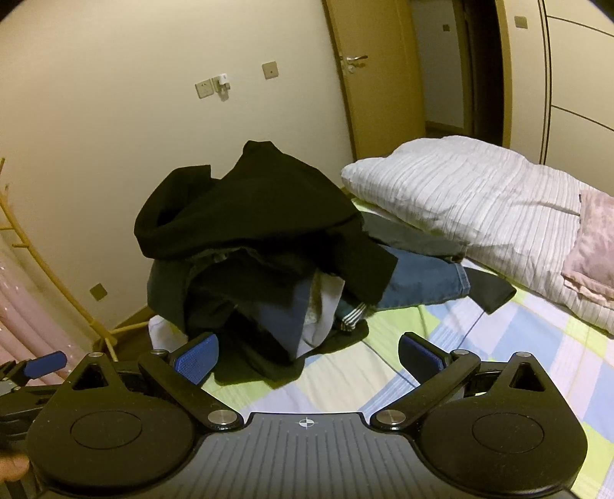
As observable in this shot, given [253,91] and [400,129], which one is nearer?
[253,91]

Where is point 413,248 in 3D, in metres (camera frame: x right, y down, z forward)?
(0.254, -0.033, 0.625)

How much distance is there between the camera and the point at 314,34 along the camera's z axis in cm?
137.6

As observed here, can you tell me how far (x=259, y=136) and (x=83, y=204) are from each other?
1.07m

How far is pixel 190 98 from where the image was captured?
123.6 cm

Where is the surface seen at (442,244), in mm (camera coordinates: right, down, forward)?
(321, -42, 605)

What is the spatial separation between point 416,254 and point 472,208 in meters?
0.18

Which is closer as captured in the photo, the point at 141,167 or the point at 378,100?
the point at 141,167

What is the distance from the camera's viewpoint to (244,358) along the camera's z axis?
0.52 metres

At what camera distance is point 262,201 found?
14.73 inches

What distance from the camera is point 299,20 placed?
1285 mm

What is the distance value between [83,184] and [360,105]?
1.79 metres

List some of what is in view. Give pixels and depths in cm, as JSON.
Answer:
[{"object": "checked bed", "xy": [518, 338], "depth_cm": 40.5}, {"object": "wooden door", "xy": [378, 77], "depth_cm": 171.5}]

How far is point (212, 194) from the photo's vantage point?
381 mm

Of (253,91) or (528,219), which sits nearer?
(528,219)

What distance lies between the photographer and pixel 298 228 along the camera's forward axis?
1.229 feet

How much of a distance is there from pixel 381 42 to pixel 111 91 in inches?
70.80

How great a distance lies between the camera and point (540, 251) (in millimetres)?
455
